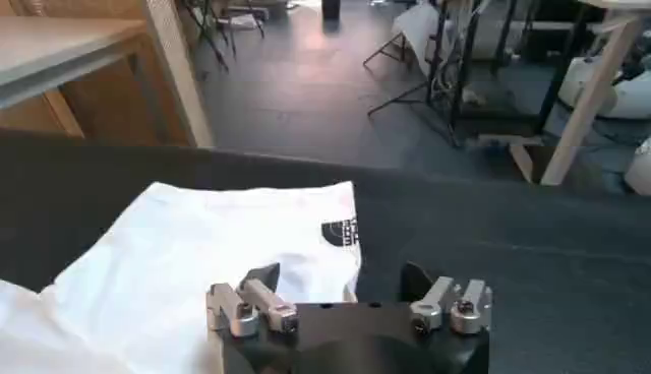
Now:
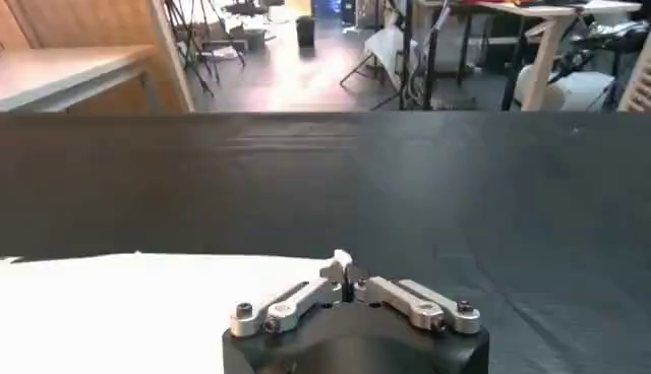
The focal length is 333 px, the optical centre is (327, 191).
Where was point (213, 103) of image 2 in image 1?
[226, 78]
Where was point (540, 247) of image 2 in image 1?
out of view
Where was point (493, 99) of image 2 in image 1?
[533, 96]
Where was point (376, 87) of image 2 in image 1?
[403, 71]
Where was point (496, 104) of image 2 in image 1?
[537, 103]
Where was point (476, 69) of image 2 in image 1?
[514, 57]
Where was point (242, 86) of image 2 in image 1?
[259, 61]
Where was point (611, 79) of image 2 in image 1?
out of view
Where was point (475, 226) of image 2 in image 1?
out of view
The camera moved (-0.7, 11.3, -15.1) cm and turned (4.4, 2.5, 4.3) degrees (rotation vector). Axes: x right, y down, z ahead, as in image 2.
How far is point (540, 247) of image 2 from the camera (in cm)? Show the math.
Match in image 1: out of view, so can't triangulate
Depth by eye ≈ 22.6 cm
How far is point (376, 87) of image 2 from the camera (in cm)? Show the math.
Match in image 1: (403, 71)
Lens distortion: small
Corrected for the turn = (403, 71) rotated by (-4.4, -2.5, -4.3) degrees = (378, 95)
Parallax in y = 95 - 87 = 8 px, too small to triangulate
Depth by eye ≈ 302.5 cm
